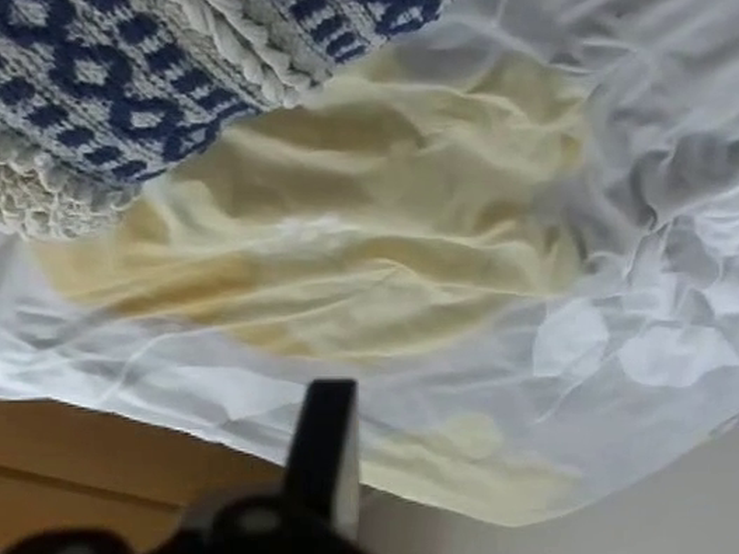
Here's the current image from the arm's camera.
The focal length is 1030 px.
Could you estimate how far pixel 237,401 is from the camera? 103.6 cm
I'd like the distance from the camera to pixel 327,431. 13.7 cm
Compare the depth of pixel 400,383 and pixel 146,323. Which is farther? pixel 400,383
